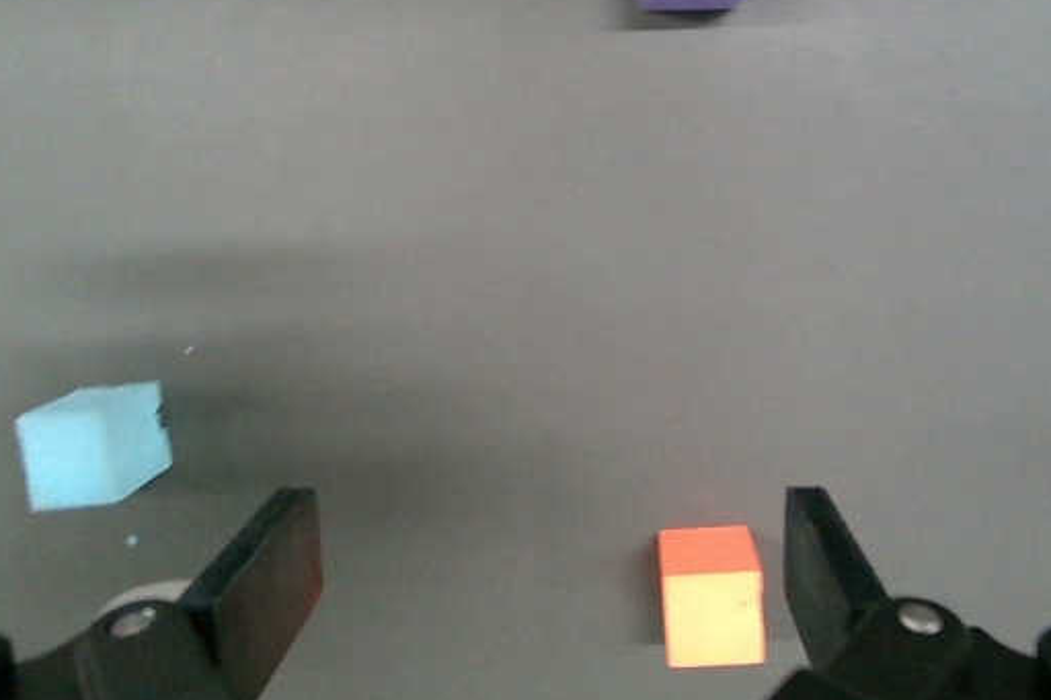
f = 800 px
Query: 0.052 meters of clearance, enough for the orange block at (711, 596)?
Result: No
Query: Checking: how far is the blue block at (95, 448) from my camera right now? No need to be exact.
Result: 0.50 meters
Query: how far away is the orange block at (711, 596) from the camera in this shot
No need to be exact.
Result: 0.51 meters
